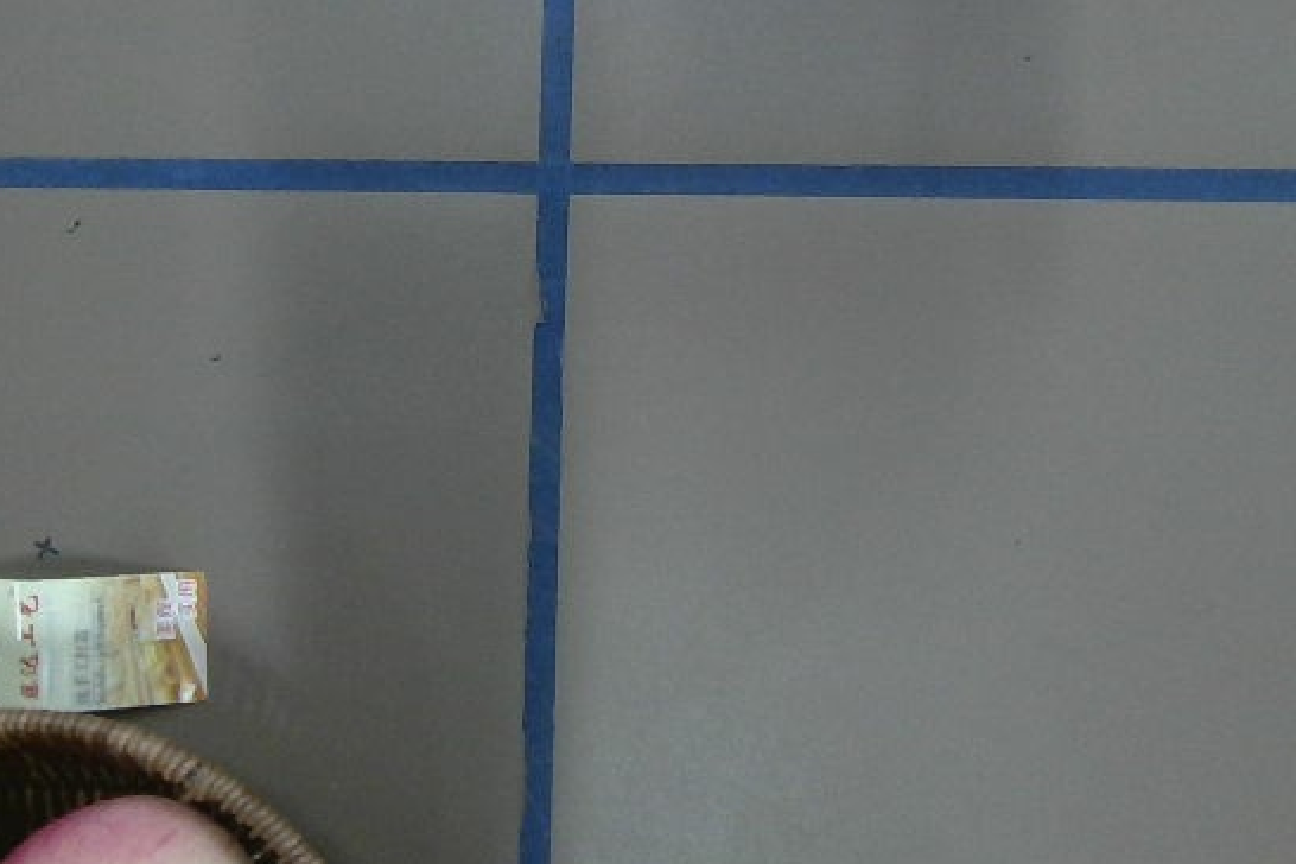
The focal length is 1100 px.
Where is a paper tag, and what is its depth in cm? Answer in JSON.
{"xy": [70, 642], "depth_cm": 35.0}
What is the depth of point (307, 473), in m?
0.36
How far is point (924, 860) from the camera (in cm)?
34.1
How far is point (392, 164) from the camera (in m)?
0.36
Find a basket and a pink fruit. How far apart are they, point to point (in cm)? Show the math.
Basket: at (22, 767), depth ~ 33.9 cm
Pink fruit: at (138, 850), depth ~ 29.7 cm
Difference in the image plane ~ 5.5 cm
Depth difference = 33.9 - 29.7 = 4.2 cm
Straight-line distance = sqrt(difference in the image plane**2 + depth difference**2) = sqrt(5.5**2 + 4.2**2) = 6.9 cm
